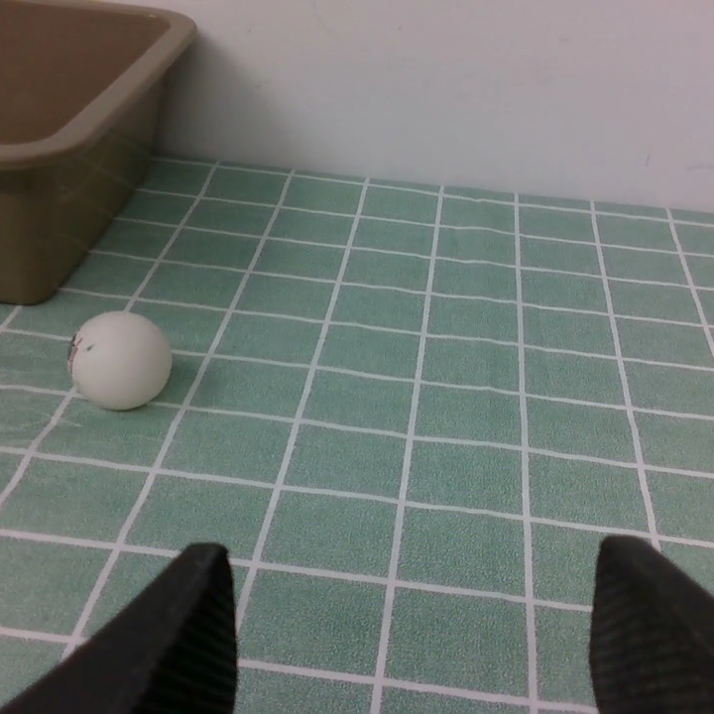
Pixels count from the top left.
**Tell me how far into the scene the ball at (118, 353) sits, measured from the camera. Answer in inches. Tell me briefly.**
The camera is separated from the ball at (118, 353) by 13.7 in.

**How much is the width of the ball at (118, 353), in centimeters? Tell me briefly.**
The width of the ball at (118, 353) is 3.9 cm.

